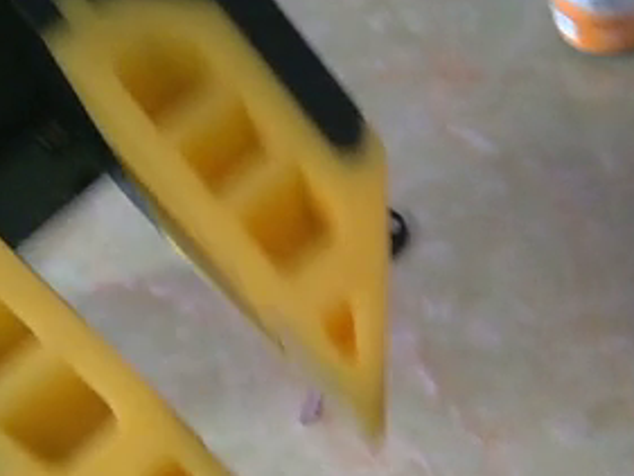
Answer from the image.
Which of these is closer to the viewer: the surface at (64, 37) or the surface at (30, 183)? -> surface at (64, 37)
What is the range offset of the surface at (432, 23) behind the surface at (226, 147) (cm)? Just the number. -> 35.7
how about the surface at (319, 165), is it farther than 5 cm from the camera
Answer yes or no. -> yes
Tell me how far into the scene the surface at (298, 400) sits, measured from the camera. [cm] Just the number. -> 37.3
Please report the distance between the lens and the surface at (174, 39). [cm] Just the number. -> 11.2
